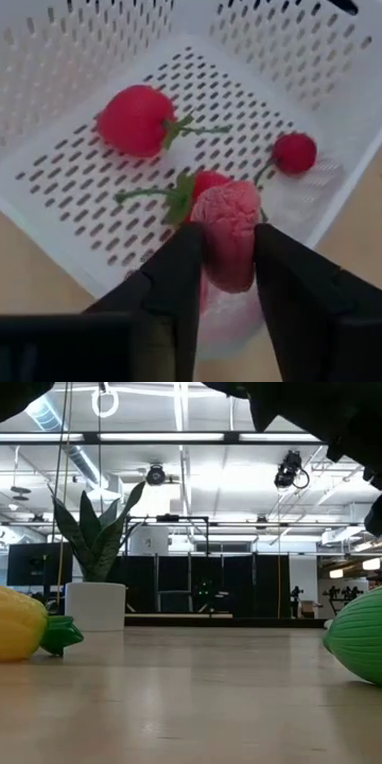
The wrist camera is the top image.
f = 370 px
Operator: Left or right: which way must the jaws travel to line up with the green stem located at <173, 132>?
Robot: left
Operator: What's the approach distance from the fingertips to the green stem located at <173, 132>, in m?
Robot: ~0.113 m
